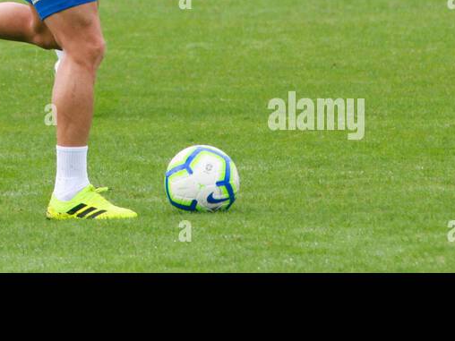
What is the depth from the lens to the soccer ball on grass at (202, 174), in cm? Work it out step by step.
Edges: (164, 178), (239, 178)
Real size across the line of sight ≈ 25.4 cm
Size in the image = 239 - 164 = 75 px
Focal length ≈ 1710 px
Distance = focal length * real size / size in the image = 1710 * 25.4 / 75 = 579.1 cm
